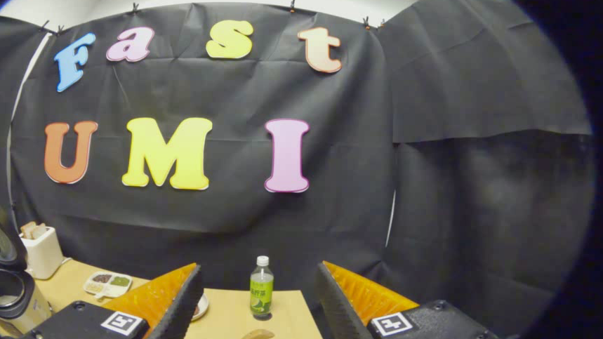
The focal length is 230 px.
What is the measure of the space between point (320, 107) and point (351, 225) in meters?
0.55

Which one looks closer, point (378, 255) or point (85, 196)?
point (85, 196)

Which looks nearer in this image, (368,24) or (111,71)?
(111,71)

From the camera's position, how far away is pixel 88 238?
0.55 metres

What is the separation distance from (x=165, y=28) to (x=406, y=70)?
3.704 ft

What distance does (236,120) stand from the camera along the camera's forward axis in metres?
0.80

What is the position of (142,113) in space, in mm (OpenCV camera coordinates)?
(-594, -260, 682)

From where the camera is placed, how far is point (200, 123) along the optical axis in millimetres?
760

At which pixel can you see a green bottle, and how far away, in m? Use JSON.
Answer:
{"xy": [262, 287], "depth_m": 0.485}

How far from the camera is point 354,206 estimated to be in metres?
0.88

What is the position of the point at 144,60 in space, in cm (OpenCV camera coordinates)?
(-62.3, -54.1, 66.4)

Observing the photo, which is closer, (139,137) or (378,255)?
(139,137)

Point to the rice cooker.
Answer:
(8, 298)

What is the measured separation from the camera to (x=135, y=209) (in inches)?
25.61

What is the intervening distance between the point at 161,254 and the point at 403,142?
1.11 meters

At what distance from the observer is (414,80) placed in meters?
0.84

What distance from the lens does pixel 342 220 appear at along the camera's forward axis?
2.822ft

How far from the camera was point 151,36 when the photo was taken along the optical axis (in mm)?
666

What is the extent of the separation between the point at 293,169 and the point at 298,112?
255mm
